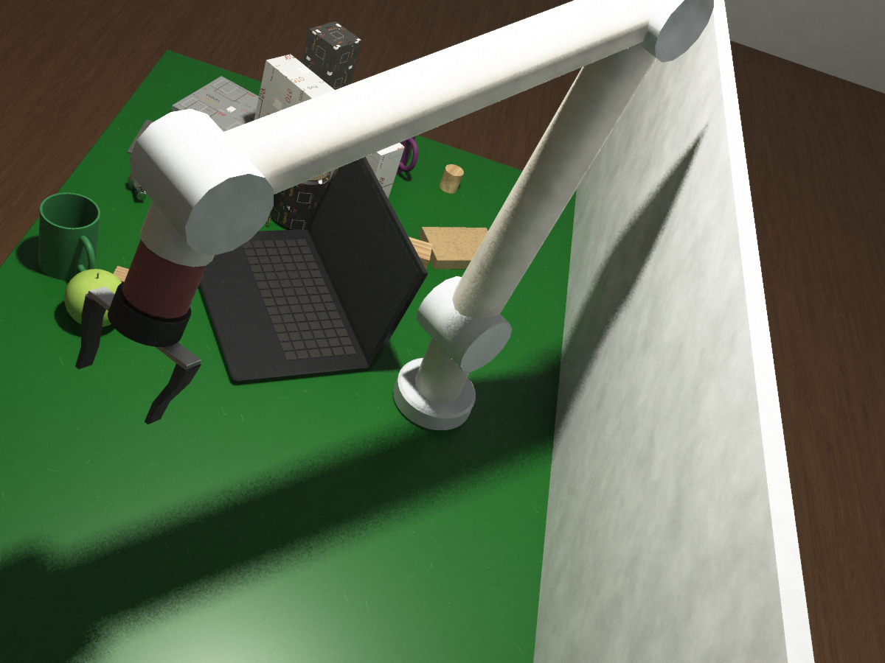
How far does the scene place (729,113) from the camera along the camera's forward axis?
1.255m

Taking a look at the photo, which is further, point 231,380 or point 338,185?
point 338,185

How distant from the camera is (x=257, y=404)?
1.474 meters

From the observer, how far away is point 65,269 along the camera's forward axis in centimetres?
152.0

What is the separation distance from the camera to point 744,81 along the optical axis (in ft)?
14.608

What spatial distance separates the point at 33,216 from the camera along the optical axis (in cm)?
263.1

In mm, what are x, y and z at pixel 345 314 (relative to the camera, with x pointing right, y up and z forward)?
(-152, 27, 1640)

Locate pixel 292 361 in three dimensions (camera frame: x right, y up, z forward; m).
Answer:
(-0.221, -0.044, 1.535)

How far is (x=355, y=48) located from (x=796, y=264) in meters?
2.128

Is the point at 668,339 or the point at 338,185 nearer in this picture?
the point at 668,339

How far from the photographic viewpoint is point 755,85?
4.458m

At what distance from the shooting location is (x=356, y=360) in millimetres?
1575

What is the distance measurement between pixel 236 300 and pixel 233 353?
11.3 centimetres

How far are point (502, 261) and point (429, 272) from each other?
17.15 inches

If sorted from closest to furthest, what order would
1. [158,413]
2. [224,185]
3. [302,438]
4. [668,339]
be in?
1. [224,185]
2. [158,413]
3. [668,339]
4. [302,438]

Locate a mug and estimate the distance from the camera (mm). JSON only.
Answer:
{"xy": [68, 243], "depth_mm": 1488}

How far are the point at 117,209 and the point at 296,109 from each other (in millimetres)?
793

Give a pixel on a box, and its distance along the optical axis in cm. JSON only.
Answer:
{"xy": [452, 245], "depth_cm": 182.8}

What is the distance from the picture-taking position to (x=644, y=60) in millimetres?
1215
